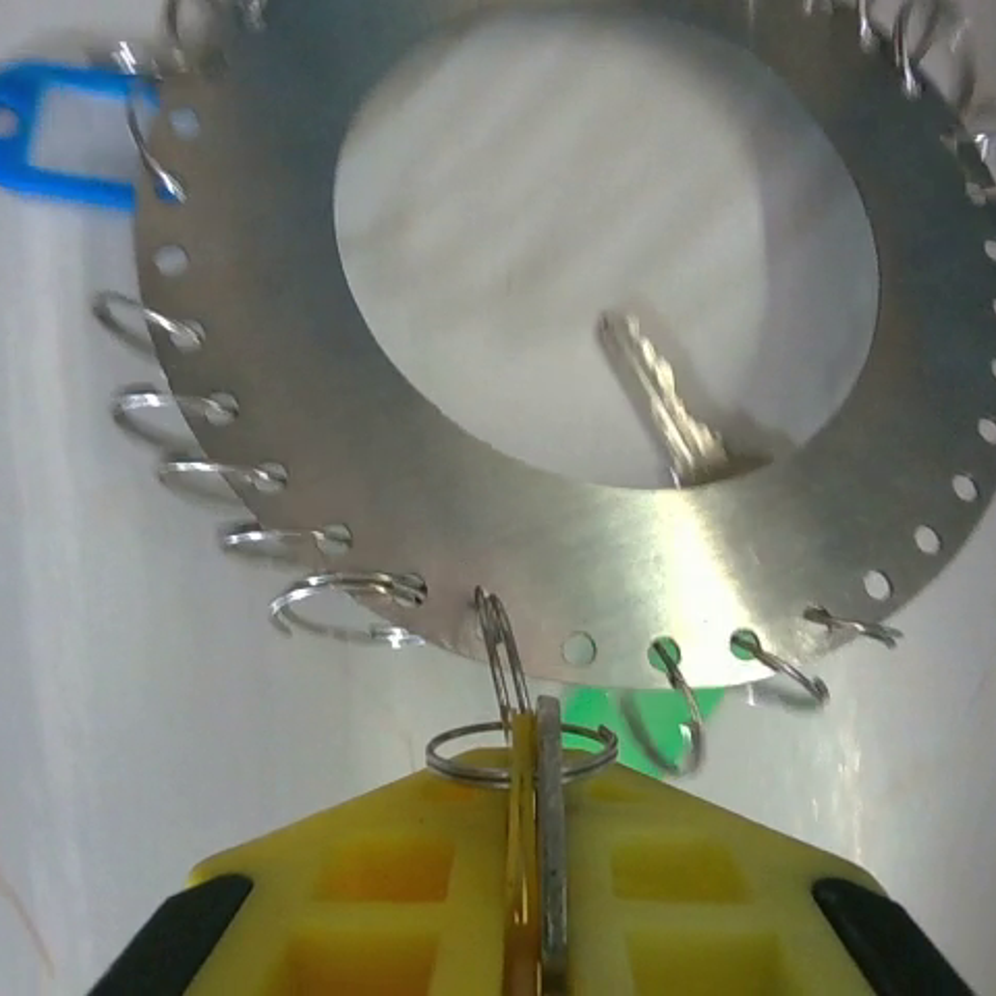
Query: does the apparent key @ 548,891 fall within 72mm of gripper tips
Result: yep
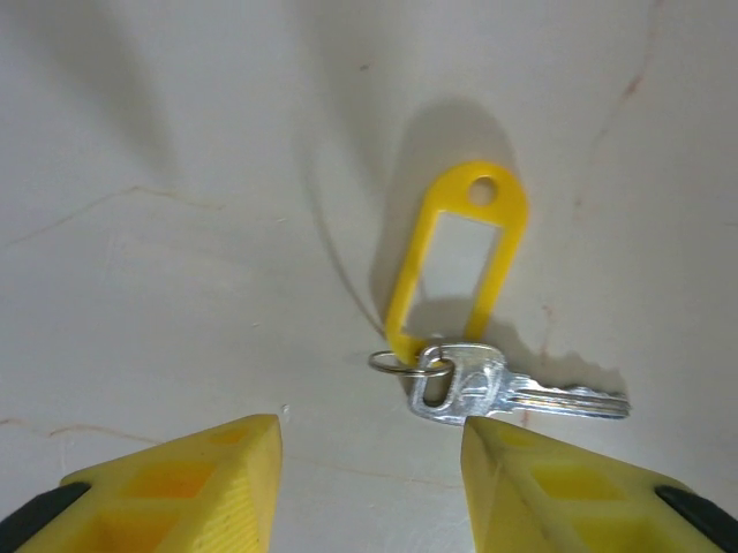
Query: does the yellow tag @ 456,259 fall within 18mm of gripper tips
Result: nope
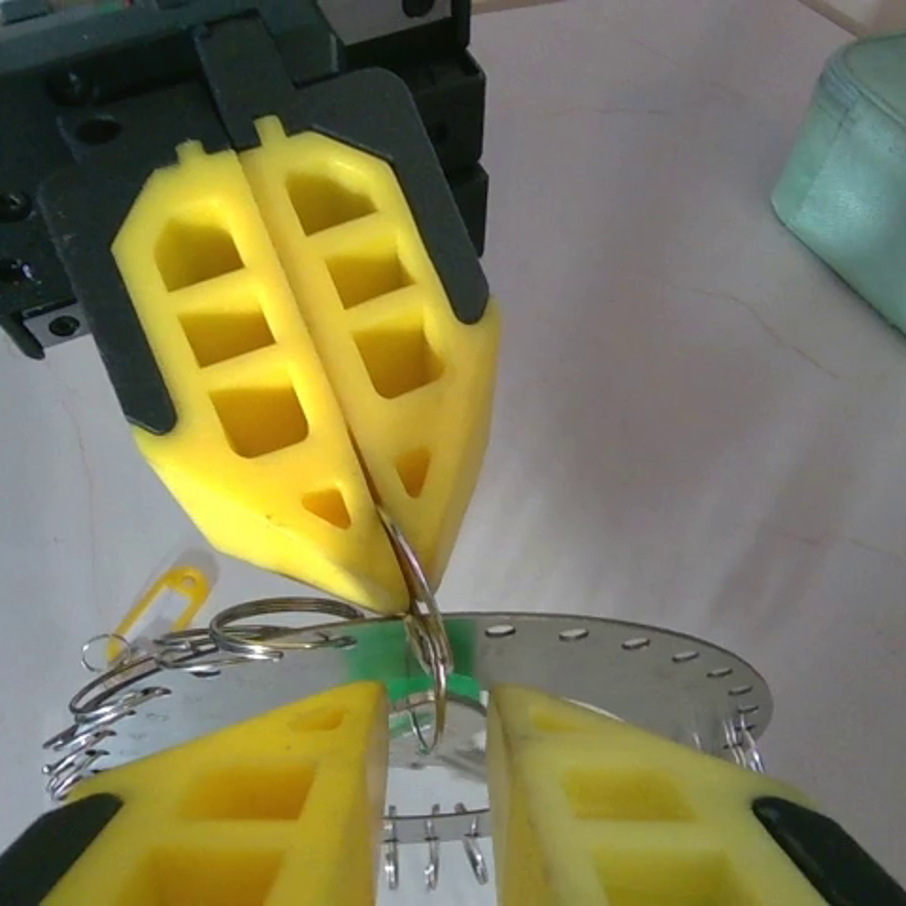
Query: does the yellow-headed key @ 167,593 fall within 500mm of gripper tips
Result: yep
